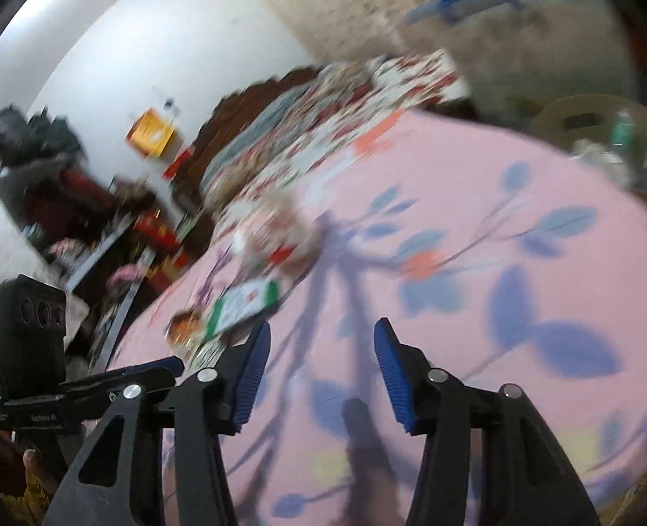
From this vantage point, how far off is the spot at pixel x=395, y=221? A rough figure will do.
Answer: About 0.22 m
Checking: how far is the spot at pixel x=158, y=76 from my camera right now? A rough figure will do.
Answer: About 1.59 m
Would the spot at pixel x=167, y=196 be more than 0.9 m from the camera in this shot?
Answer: Yes
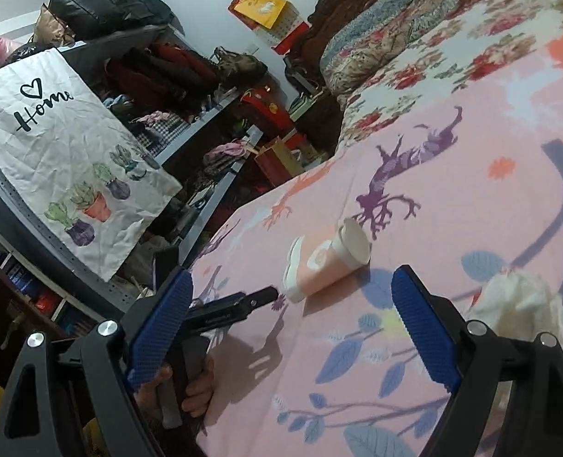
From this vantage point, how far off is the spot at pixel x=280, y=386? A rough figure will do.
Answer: About 0.25 m
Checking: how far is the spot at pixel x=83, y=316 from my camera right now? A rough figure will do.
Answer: About 0.87 m
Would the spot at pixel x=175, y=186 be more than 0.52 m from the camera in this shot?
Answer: Yes
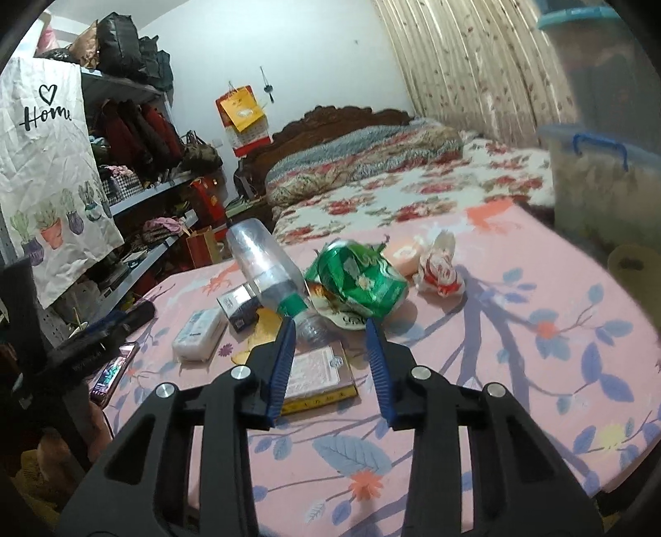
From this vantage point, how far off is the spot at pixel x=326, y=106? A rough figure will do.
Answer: About 2.06 m
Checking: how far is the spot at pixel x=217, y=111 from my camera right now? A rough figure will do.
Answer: About 1.96 m
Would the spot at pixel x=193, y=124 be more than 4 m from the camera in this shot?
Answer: No
